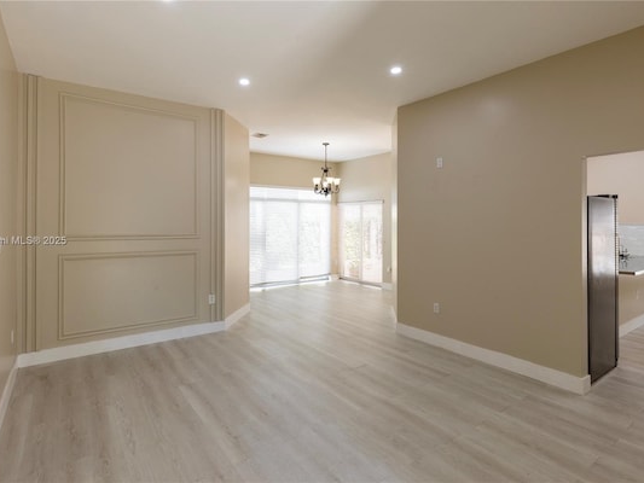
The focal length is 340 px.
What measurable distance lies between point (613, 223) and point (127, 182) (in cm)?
516

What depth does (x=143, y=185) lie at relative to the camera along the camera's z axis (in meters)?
3.95

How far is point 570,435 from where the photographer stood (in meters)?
2.43

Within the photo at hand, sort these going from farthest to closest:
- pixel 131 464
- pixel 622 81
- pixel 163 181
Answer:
pixel 163 181
pixel 622 81
pixel 131 464

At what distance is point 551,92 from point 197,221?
4.02 m

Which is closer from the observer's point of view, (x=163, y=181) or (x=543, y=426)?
(x=543, y=426)

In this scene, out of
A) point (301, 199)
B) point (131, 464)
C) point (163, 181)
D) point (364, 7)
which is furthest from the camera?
point (301, 199)

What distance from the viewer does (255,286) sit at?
7.49m

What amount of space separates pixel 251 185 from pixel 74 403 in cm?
534

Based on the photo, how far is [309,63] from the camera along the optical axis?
128 inches

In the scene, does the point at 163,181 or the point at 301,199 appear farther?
the point at 301,199

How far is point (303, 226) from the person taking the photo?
27.1 ft

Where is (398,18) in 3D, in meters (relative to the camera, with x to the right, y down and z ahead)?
(0.55, -1.64, 2.57)

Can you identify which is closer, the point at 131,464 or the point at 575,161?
the point at 131,464

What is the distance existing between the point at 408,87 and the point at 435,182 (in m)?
1.12

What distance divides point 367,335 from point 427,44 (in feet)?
10.7

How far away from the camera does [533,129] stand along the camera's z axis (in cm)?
335

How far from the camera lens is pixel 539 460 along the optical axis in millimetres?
2155

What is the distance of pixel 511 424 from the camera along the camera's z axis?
2538mm

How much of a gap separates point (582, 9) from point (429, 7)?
107 cm

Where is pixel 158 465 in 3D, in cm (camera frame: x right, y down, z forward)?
(-97, 133, 196)

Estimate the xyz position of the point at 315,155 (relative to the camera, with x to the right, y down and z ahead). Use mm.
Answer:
(-161, -1964, 7806)

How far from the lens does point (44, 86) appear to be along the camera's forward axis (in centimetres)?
335
